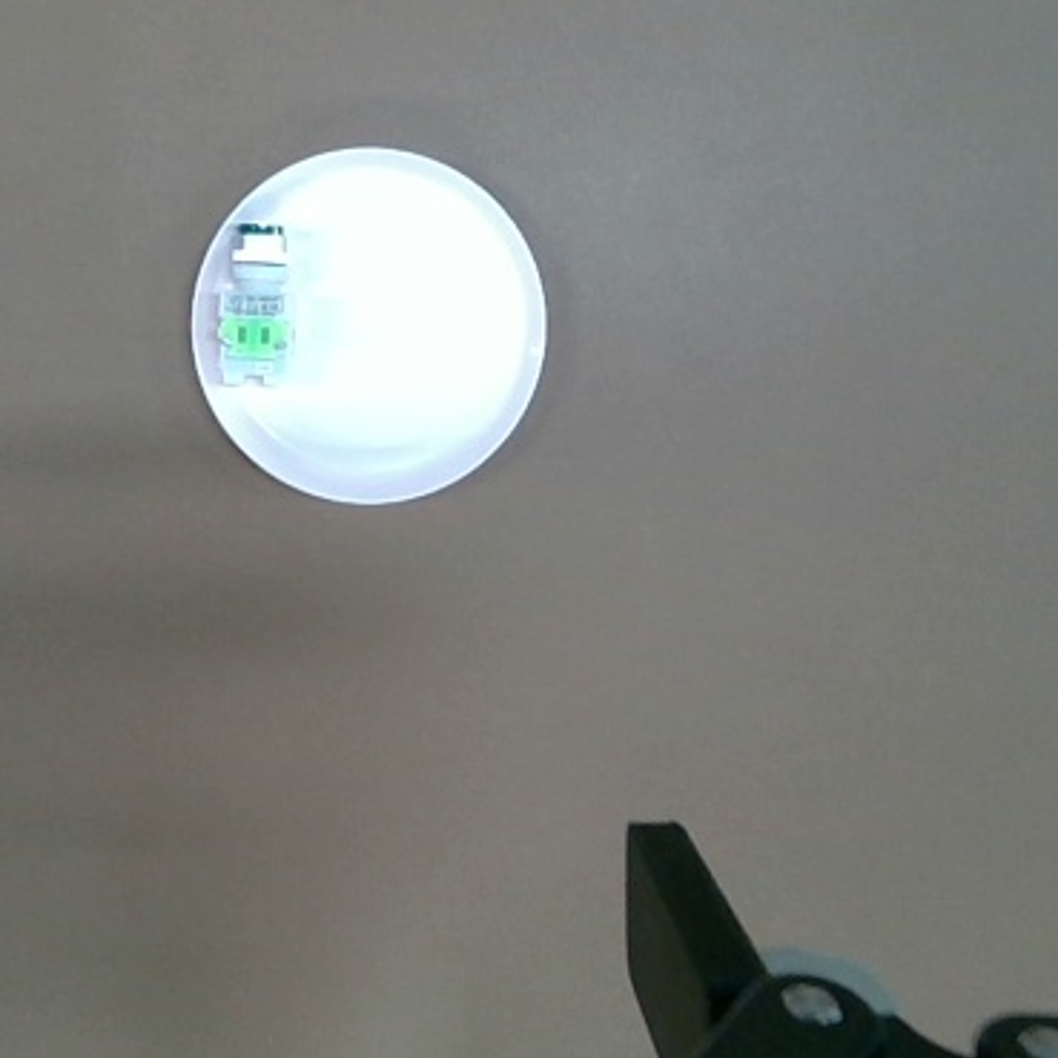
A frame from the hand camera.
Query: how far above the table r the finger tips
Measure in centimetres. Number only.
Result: 44.2
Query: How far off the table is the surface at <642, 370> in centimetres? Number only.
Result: 0.0
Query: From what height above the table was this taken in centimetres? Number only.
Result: 59.7
